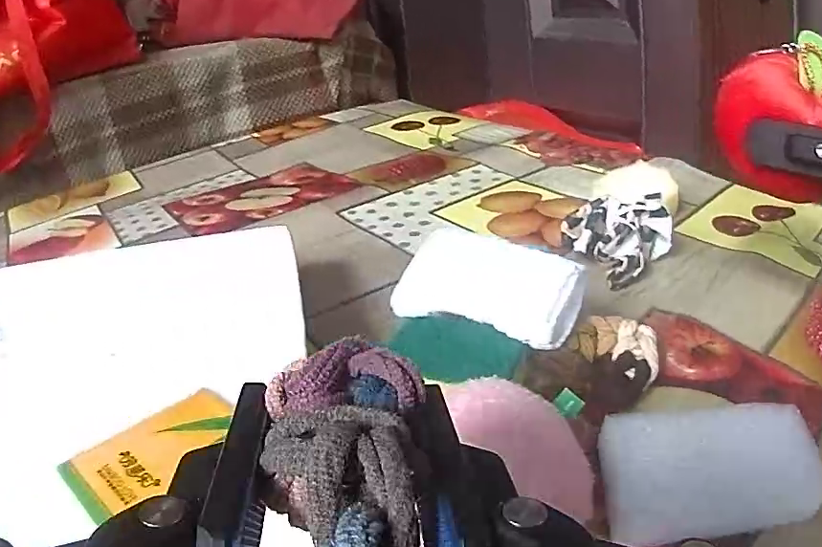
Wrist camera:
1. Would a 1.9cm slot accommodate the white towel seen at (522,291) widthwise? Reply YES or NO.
NO
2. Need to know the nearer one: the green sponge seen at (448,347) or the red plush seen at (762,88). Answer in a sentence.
Weighing the green sponge seen at (448,347) against the red plush seen at (762,88) for camera distance, the nearer is the red plush.
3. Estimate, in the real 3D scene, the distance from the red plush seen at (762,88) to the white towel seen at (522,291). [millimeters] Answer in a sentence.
The direct distance between the red plush seen at (762,88) and the white towel seen at (522,291) works out to 128mm.
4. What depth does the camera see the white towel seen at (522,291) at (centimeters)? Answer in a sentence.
From where the picture was taken, the white towel seen at (522,291) is about 23.4cm away.
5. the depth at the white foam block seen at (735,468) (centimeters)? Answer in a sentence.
In camera coordinates, the white foam block seen at (735,468) has a depth of 16.5cm.
